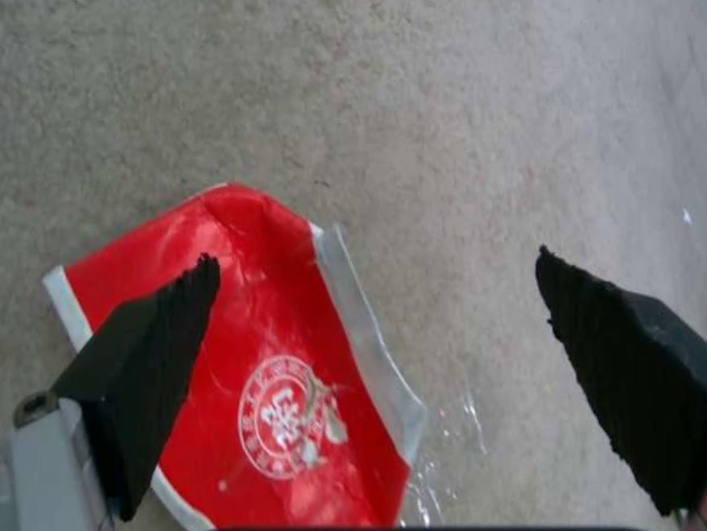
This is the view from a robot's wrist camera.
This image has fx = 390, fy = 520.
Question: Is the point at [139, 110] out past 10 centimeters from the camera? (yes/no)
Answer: Yes.

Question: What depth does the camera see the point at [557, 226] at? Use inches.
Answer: 16.2 inches.

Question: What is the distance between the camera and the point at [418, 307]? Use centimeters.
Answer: 27.1 centimeters.

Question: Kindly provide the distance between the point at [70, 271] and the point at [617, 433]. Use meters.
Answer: 0.175 meters.

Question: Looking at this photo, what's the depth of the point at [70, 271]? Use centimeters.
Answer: 14.1 centimeters.

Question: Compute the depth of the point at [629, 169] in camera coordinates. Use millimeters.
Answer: 570 millimeters.

